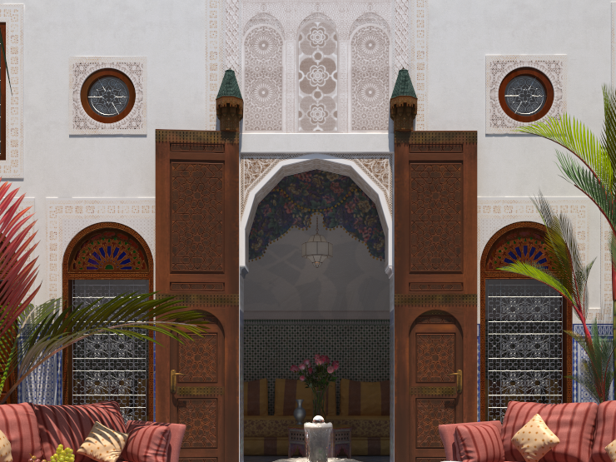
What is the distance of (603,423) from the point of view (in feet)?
12.4

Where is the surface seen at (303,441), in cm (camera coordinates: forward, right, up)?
(571, -4, -168)

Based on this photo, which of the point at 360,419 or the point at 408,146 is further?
the point at 360,419

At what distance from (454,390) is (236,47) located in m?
2.85

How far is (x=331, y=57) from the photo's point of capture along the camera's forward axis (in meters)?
5.47

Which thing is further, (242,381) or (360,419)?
(360,419)

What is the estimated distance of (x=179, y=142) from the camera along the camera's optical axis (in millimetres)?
5264

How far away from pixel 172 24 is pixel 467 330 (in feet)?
9.79

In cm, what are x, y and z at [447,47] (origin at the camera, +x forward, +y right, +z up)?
(548, 98, 126)

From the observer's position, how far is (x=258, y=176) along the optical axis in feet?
17.4

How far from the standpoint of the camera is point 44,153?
5374mm

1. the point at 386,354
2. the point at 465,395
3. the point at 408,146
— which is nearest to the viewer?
the point at 465,395

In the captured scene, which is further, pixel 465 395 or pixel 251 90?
pixel 251 90

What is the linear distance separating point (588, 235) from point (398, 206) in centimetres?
135

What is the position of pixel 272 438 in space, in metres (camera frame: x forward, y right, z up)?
(6.53, -0.33, -1.89)

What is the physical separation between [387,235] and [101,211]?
203cm

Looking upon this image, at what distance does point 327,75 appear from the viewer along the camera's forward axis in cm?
545

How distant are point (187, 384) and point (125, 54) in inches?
93.3

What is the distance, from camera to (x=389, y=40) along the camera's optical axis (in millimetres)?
5489

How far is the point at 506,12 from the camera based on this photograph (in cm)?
552

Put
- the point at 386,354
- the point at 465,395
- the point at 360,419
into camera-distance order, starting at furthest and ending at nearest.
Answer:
1. the point at 386,354
2. the point at 360,419
3. the point at 465,395

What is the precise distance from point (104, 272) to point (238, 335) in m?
1.05

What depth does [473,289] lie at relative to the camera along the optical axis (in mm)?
5068
